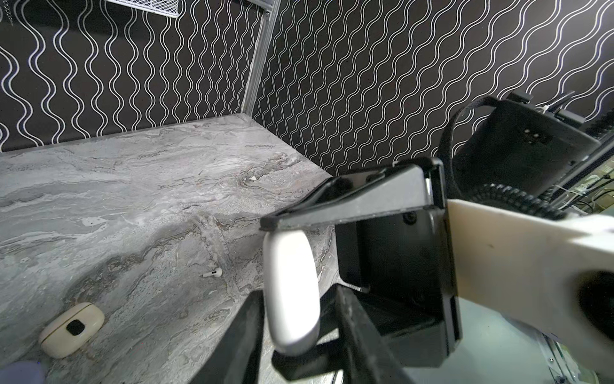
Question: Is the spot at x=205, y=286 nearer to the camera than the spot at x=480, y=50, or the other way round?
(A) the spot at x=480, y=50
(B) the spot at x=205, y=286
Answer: B

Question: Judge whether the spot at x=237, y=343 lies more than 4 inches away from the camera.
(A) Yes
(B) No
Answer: B

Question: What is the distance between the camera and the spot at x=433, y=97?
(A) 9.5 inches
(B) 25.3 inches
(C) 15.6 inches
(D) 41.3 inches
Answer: B

